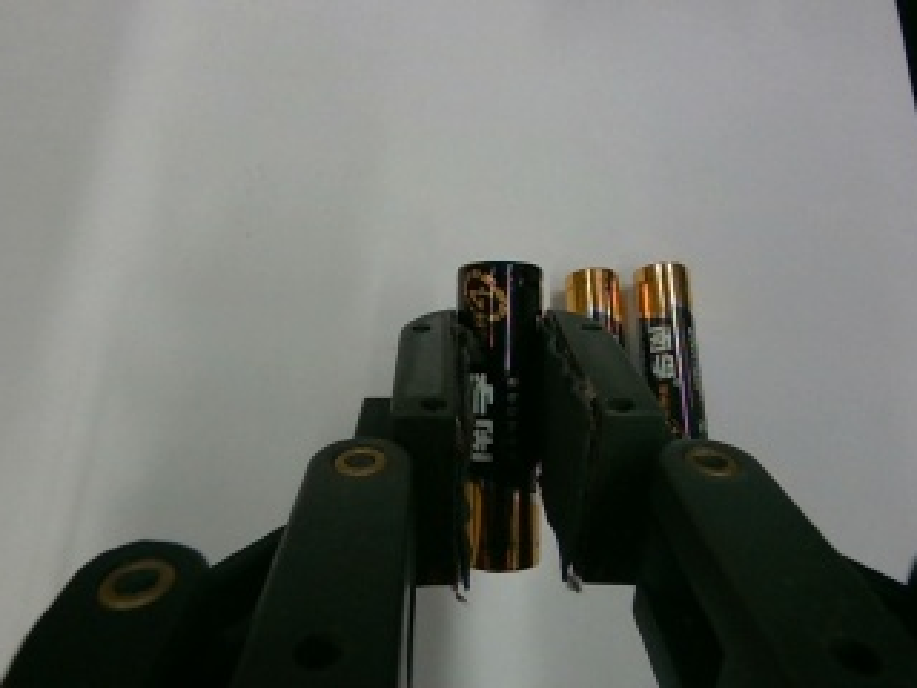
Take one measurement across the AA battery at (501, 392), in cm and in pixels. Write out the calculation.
True span: about 4.7 cm
Endpoints: (501, 262), (501, 569)
Apparent span = 569 - 262 = 307 px
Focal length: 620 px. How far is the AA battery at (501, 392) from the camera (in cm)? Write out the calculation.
Depth = focal length * true span / apparent span = 620 * 4.7 / 307 = 9.5 cm
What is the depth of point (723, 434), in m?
0.162
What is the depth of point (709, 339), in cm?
16.9
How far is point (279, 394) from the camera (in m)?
0.165
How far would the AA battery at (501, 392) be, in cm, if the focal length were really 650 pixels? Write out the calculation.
Depth = focal length * true span / apparent span = 650 * 4.7 / 307 = 10.0 cm
